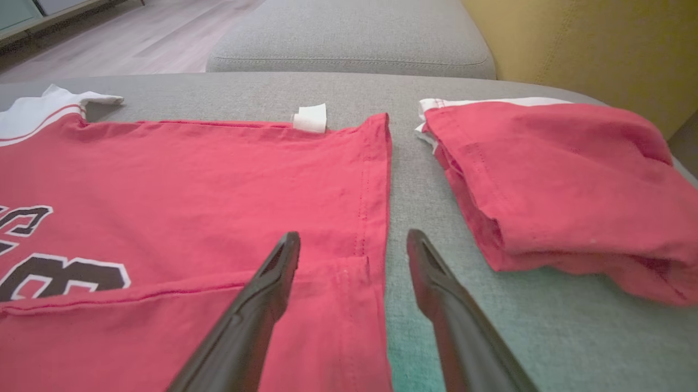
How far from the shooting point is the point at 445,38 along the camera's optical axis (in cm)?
46.6

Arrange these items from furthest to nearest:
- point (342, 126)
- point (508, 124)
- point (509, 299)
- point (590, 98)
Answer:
point (590, 98) → point (342, 126) → point (508, 124) → point (509, 299)

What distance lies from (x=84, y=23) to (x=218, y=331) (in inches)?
124.25

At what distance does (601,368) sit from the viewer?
0.119 meters

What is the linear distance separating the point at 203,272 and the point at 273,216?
0.161 ft

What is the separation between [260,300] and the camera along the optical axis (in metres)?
0.075

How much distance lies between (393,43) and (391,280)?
45.8cm

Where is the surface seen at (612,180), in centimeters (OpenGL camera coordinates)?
(14.8, 2.1, -14.5)

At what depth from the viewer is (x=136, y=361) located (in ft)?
0.381

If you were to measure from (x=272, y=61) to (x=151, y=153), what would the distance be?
34.7 centimetres

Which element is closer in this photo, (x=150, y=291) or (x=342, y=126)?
(x=150, y=291)

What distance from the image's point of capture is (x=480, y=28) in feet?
1.941

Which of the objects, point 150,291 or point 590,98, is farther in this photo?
point 590,98

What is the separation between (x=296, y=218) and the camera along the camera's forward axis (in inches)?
6.49

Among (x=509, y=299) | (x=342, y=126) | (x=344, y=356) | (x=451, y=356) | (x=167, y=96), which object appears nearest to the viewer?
(x=451, y=356)

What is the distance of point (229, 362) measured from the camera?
0.192 feet

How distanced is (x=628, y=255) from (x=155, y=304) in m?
0.229

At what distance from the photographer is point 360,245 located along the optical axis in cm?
14.8

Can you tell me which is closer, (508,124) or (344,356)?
(344,356)

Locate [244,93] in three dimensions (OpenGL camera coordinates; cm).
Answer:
(-10.8, 12.8, -27.4)

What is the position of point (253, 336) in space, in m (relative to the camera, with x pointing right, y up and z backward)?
(-0.024, -0.030, -0.067)

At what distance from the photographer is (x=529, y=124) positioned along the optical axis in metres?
0.166

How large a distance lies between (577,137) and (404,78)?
8.20 inches
